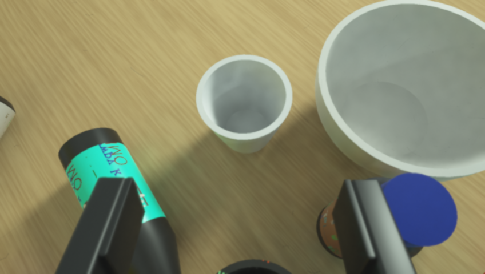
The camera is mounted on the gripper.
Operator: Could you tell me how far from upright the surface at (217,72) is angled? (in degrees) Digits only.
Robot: 10
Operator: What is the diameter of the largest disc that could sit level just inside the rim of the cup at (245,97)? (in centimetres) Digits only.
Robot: 5.7
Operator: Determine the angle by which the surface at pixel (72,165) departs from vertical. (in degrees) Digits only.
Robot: 63
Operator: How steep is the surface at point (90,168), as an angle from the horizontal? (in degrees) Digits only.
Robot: 1
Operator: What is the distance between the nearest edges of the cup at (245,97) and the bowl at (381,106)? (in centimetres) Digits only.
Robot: 1.7
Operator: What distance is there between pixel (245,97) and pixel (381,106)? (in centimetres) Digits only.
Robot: 11.7
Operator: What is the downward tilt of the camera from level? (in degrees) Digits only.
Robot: 69
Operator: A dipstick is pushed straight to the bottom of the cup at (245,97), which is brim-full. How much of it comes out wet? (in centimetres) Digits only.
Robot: 5.9
